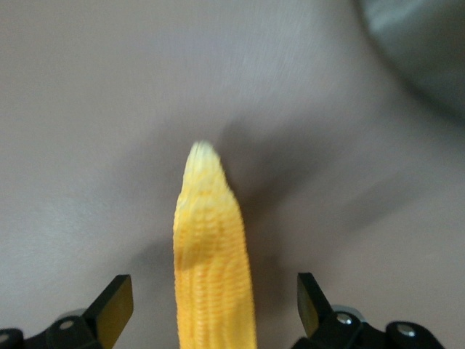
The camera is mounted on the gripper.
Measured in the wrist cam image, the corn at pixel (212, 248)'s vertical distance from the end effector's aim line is 1.8 centimetres up.
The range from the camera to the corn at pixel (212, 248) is 16.3 centimetres.
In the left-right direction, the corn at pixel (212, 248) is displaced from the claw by 0.2 centimetres to the left.
